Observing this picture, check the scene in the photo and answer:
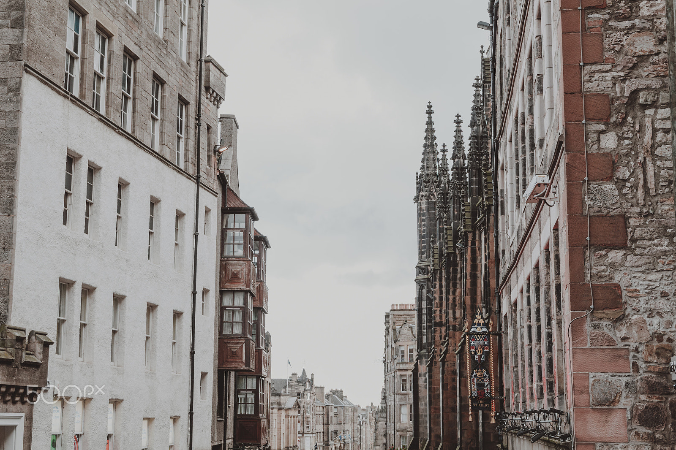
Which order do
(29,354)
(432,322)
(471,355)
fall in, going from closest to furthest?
(29,354) → (471,355) → (432,322)

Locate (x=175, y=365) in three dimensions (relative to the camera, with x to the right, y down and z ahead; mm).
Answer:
(-5327, 4608, 26344)

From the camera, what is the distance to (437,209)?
185 feet

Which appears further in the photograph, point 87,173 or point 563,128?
point 87,173

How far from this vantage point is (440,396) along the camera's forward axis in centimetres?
4141

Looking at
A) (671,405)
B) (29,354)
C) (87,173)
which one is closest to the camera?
(671,405)

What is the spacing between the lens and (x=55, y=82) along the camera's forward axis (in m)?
19.2

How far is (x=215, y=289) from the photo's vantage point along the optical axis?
31.0 meters

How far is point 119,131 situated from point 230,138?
19.1 metres

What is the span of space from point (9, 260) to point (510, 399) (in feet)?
40.8

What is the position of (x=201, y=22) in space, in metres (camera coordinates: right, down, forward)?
(-5.04, -7.50, 29.77)

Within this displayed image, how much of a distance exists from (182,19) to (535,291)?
18133 millimetres

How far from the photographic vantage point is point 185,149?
28.0 meters

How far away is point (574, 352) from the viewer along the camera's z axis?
35.4ft

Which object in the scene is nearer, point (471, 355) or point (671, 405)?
point (671, 405)

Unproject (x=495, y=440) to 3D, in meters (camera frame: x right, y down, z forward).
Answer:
(5.94, 8.14, 30.41)

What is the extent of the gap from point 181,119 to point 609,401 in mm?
20620

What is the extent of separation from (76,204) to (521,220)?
10.9 m

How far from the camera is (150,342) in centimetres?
2448

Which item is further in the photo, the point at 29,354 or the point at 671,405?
the point at 29,354

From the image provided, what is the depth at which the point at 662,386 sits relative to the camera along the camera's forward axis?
10.7 m

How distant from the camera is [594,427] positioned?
414 inches

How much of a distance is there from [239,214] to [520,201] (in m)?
16.2
